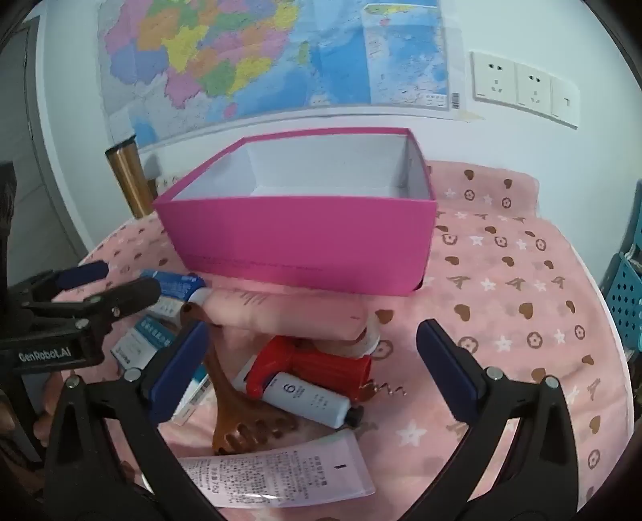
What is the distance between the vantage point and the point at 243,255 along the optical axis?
0.812 ft

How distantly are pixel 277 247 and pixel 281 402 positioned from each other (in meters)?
0.134

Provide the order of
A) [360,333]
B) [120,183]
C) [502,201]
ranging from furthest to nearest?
1. [120,183]
2. [502,201]
3. [360,333]

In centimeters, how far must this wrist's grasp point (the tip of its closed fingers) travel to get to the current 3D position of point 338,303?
7.5

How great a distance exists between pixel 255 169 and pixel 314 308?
34.1 cm

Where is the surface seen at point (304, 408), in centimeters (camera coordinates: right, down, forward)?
(-0.5, 10.3, 13.9)

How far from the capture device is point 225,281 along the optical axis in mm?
280

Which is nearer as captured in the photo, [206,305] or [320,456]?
[320,456]

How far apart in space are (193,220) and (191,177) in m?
0.106

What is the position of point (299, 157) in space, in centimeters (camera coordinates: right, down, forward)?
(-2.1, -16.5, 40.9)

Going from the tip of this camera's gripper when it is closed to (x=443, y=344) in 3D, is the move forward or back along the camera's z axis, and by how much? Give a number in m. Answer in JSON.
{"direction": "back", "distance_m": 0.046}

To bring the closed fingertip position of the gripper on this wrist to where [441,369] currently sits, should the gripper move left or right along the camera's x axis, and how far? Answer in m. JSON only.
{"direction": "right", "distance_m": 0.050}

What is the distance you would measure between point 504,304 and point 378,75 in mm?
371

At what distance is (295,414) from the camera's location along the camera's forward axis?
14.9 centimetres

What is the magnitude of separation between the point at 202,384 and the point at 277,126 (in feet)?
1.409

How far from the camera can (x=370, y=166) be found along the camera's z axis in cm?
38.4

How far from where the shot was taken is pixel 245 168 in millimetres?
426

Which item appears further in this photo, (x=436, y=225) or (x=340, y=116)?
(x=340, y=116)

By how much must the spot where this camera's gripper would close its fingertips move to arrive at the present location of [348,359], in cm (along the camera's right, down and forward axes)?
(2.5, 3.9, 3.1)

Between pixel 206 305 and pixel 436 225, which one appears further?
pixel 436 225

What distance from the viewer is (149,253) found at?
0.357 m

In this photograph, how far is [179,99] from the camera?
42.4 cm

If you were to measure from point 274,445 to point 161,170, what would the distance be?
27.05 inches

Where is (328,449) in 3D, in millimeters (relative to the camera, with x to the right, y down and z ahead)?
(11, 125, 119)

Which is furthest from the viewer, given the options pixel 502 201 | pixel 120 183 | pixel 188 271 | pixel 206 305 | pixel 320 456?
pixel 120 183

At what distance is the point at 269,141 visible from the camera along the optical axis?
0.401 m

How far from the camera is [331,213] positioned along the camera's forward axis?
0.607 feet
